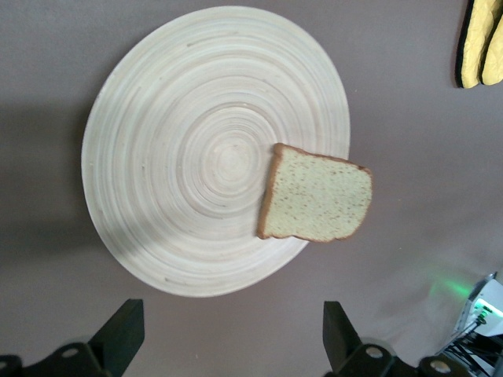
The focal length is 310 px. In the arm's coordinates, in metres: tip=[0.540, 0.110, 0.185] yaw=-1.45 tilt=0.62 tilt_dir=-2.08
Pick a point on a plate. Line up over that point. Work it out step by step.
Plate: at (225, 82)
Going straight down, the gripper lands at: (155, 193)
Error right in the image ≈ 0.085 m
Error up in the image ≈ 0.096 m
Image right, in the arm's axes = (cos(yaw), sin(yaw)) = (cos(-1.45), sin(-1.45)) = (0.121, -0.993)
Image up, in the arm's axes = (-sin(yaw), cos(yaw)) = (0.993, 0.121)
Move = error right * image right + error up * image up = 0.085 * (0.121, -0.993) + 0.096 * (0.993, 0.121) = (0.106, -0.073) m
New position = tip + move = (0.540, 0.110) + (0.106, -0.073) = (0.646, 0.037) m
Length of the move = sqrt(0.106^2 + (-0.073)^2) = 0.129 m
Lined up to begin with (within 0.02 m)? 0.129 >= 0.02, so no
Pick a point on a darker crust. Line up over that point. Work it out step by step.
Darker crust: at (280, 147)
Going straight down, the gripper lands at: (155, 193)
Error right in the image ≈ 0.144 m
Error up in the image ≈ 0.023 m
Image right, in the arm's axes = (cos(yaw), sin(yaw)) = (cos(-1.45), sin(-1.45)) = (0.121, -0.993)
Image up, in the arm's axes = (-sin(yaw), cos(yaw)) = (0.993, 0.121)
Move = error right * image right + error up * image up = 0.144 * (0.121, -0.993) + 0.023 * (0.993, 0.121) = (0.040, -0.140) m
New position = tip + move = (0.540, 0.110) + (0.040, -0.140) = (0.580, -0.030) m
Length of the move = sqrt(0.040^2 + (-0.140)^2) = 0.146 m
Lined up to begin with (within 0.02 m)? 0.146 >= 0.02, so no
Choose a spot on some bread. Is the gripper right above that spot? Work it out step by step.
Bread: at (318, 195)
Going straight down, the gripper lands at: (155, 193)
Error right in the image ≈ 0.185 m
Error up in the image ≈ -0.040 m
Image right, in the arm's axes = (cos(yaw), sin(yaw)) = (cos(-1.45), sin(-1.45)) = (0.121, -0.993)
Image up, in the arm's axes = (-sin(yaw), cos(yaw)) = (0.993, 0.121)
Move = error right * image right + error up * image up = 0.185 * (0.121, -0.993) + (-0.040) * (0.993, 0.121) = (-0.017, -0.189) m
New position = tip + move = (0.540, 0.110) + (-0.017, -0.189) = (0.523, -0.079) m
Length of the move = sqrt((-0.017)^2 + (-0.189)^2) = 0.190 m
Lined up (within 0.02 m)? 0.190 >= 0.02, so no
